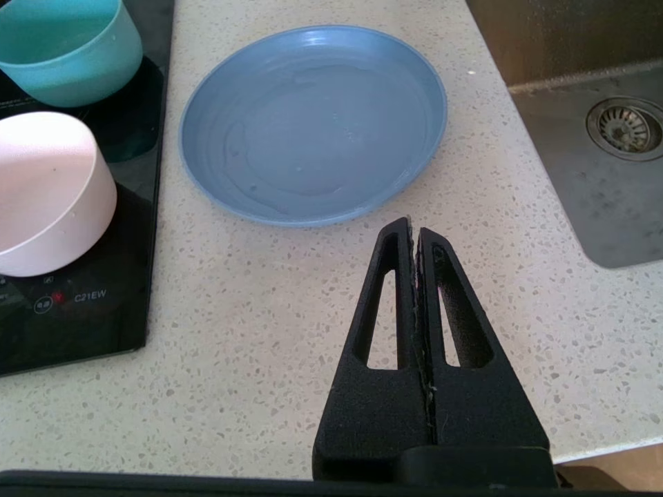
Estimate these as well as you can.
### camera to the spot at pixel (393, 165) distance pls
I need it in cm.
Roughly 32.7 cm.

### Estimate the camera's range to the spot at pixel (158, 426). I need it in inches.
Roughly 10.4 in.

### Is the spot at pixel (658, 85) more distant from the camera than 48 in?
Nope.

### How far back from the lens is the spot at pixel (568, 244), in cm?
Roughly 28.3 cm.

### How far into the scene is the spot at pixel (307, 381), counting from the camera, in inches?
Roughly 10.4 in.

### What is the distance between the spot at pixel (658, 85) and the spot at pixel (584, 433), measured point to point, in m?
Roughly 0.631 m.

